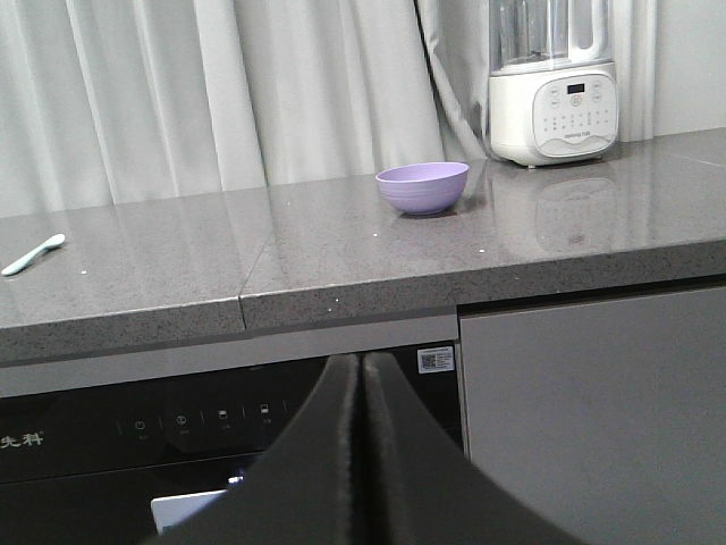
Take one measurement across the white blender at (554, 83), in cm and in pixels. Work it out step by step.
Real span ≈ 21.7 cm
Edges: (489, 83), (615, 83)
Span in pixels = 615 - 489 = 126 px
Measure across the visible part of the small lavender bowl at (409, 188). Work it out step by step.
Real span ≈ 11.7 cm
Edges: (379, 188), (463, 188)
Span in pixels = 463 - 379 = 84 px
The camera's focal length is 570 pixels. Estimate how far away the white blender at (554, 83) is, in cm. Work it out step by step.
Distance from the camera = focal length × real span / span in pixels = 570 × 21.7 / 126 = 98.2 cm
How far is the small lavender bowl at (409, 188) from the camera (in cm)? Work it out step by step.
Distance from the camera = focal length × real span / span in pixels = 570 × 11.7 / 84 = 79.4 cm
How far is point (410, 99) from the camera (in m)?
1.164
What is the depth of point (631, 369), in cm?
64.8
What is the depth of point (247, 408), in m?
0.654
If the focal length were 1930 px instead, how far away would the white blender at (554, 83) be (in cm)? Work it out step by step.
Distance from the camera = focal length × real span / span in pixels = 1930 × 21.7 / 126 = 332.4 cm
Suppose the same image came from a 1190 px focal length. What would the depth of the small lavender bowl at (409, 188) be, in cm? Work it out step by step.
Distance from the camera = focal length × real span / span in pixels = 1190 × 11.7 / 84 = 165.8 cm
